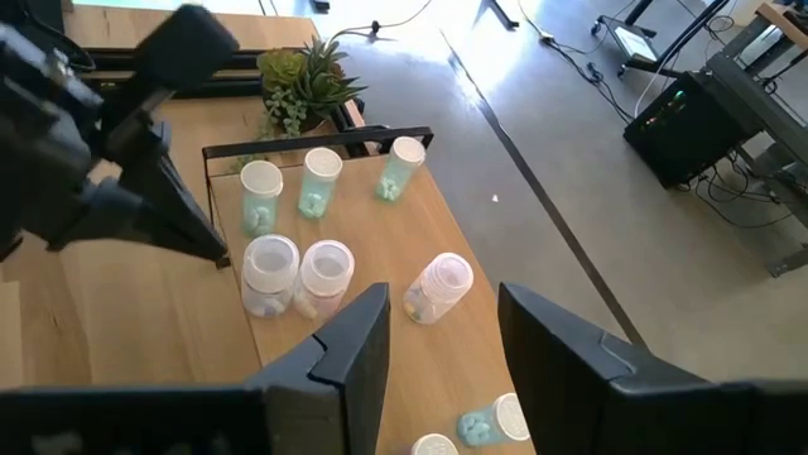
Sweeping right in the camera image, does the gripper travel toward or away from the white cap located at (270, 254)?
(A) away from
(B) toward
A
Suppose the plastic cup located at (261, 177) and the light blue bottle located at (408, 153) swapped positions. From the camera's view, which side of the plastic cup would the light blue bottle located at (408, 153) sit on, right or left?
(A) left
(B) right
A
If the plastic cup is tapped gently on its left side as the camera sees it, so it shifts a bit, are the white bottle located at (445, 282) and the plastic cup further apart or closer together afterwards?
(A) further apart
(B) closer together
B
